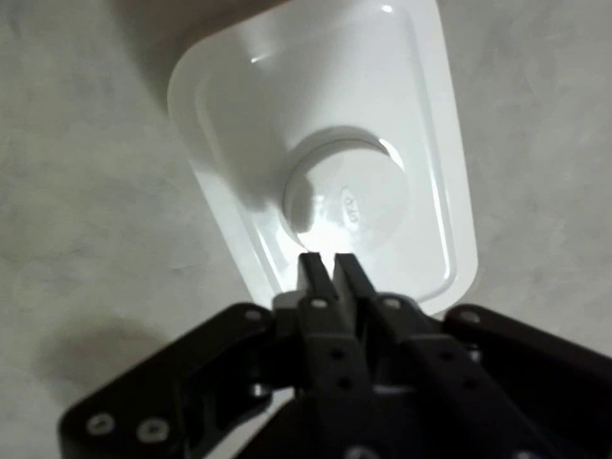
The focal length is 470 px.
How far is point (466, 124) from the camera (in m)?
0.365
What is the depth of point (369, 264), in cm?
21.9
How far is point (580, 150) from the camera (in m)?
0.390
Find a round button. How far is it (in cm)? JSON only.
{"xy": [345, 201], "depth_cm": 19.4}
